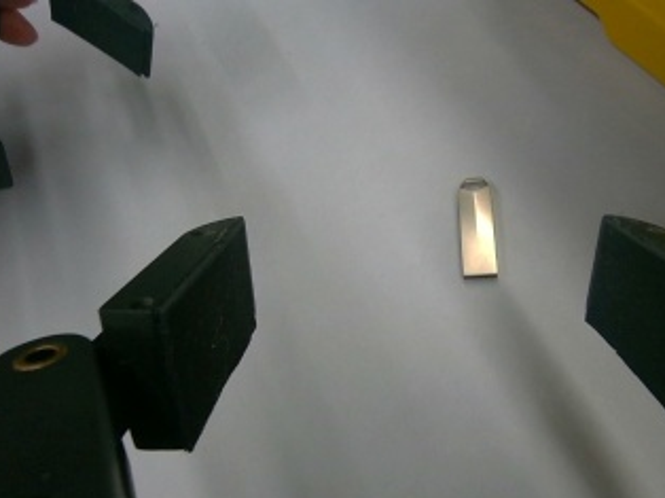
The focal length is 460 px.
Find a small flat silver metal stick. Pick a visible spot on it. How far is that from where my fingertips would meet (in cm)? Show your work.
Where the fingertips would meet: at (425, 280), depth: about 11.2 cm
Small flat silver metal stick: at (479, 229), depth: about 16.7 cm
Forward = object depth - fingertip depth = 16.7 - 11.2 = 5.5 cm
Right of the fingertips: about 2.4 cm
Down from the fingertips: about -1.5 cm
Straight-line distance = sqrt(forward^2 + right^2 + down^2) = sqrt(5.5^2 + 2.4^2 + (-1.5)^2) = 6.2 cm
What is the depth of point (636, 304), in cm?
8.9
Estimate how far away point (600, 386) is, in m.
0.142
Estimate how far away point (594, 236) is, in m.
0.159
